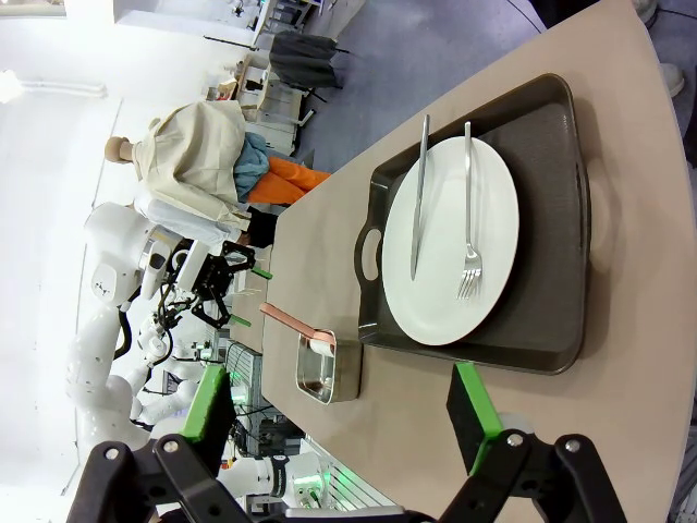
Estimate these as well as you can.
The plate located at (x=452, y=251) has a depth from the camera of 472 millimeters.
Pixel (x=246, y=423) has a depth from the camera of 2081 millimeters.
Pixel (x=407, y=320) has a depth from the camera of 518 millimeters.
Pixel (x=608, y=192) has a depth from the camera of 300 millimeters.
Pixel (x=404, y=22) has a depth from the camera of 2384 millimeters.
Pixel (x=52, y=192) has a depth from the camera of 3765 millimeters.
